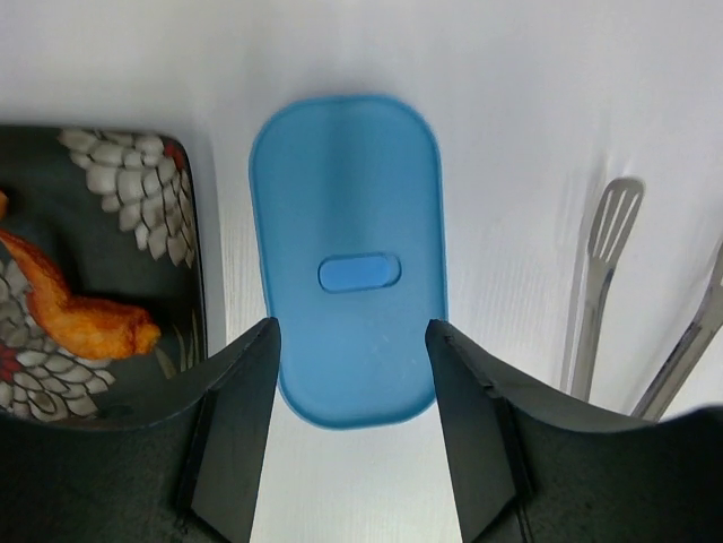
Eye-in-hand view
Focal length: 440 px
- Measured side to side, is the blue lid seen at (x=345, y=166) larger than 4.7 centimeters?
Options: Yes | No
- Yes
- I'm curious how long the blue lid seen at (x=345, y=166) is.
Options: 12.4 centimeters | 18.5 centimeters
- 18.5 centimeters
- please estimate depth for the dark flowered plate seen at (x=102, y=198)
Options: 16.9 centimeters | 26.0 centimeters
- 26.0 centimeters
